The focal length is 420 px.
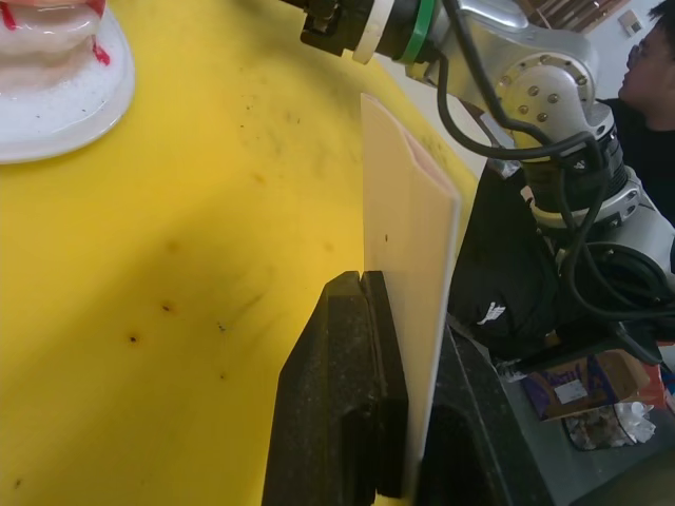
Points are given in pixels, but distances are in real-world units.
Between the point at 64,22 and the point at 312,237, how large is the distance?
0.411 feet

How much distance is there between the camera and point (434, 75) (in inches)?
10.54

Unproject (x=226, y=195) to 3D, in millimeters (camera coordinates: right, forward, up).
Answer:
(-48, 181, 24)

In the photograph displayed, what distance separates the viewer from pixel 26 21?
4.47 inches

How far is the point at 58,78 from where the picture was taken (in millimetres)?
135

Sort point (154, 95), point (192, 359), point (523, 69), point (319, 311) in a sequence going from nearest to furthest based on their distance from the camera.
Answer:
point (319, 311), point (192, 359), point (154, 95), point (523, 69)

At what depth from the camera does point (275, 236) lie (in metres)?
0.19

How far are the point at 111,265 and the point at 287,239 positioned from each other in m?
0.08

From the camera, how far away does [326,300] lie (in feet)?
0.25

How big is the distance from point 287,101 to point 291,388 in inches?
8.77

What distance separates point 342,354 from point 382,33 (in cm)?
23.2

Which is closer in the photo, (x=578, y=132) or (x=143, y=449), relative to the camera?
(x=143, y=449)

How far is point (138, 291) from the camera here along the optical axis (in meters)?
0.13

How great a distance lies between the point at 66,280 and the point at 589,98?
27.7 centimetres

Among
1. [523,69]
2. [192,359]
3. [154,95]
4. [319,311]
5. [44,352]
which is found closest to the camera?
[319,311]

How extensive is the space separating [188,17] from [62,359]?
0.20 metres

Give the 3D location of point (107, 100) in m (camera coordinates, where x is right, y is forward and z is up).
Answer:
(-0.083, 0.150, 0.055)

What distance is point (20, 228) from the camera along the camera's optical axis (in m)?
0.12

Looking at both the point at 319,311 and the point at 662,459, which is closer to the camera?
the point at 319,311

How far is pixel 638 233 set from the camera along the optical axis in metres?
0.30

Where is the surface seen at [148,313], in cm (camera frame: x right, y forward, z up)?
(-6.0, 13.2, -2.0)

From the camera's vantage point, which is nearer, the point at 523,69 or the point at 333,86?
the point at 523,69

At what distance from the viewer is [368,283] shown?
80 millimetres
